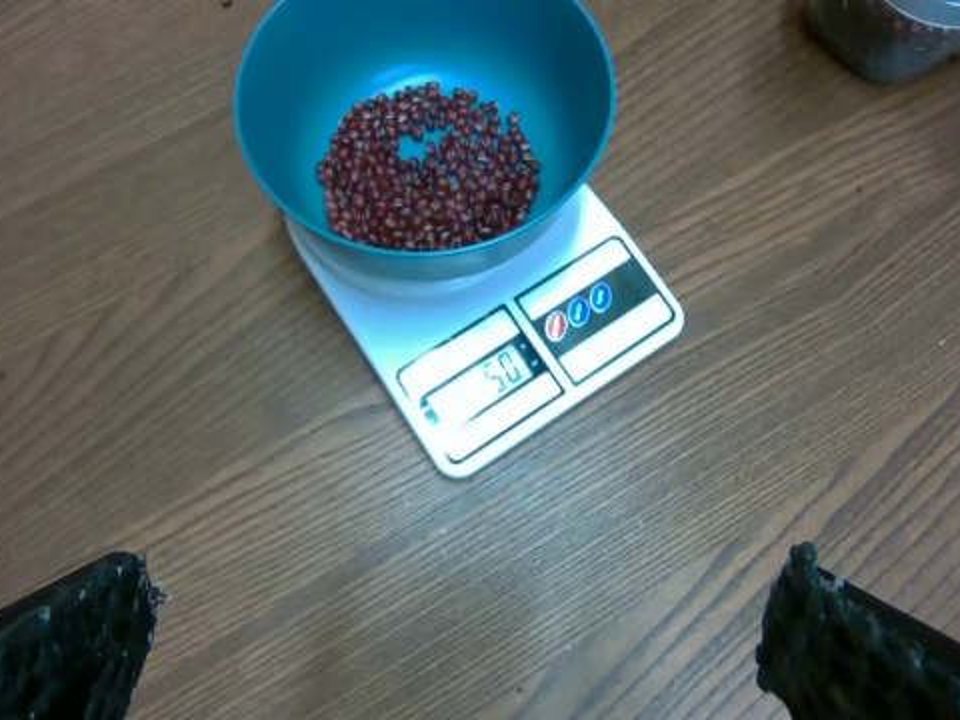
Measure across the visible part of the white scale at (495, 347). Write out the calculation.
Actual size ≈ 14.9 cm
Edge pixels: (368, 356), (599, 201)
Size in the image = sqrt((599 - 368)^2 + (356 - 201)^2) = 278 px
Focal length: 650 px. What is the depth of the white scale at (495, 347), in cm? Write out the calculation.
Distance from the camera = focal length * actual size / size in the image = 650 * 14.9 / 278 = 34.8 cm
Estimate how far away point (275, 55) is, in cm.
29.8
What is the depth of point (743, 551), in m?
0.317
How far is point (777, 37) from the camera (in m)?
0.415
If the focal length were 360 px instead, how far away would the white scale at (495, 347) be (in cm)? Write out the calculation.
Distance from the camera = focal length * actual size / size in the image = 360 * 14.9 / 278 = 19.3 cm
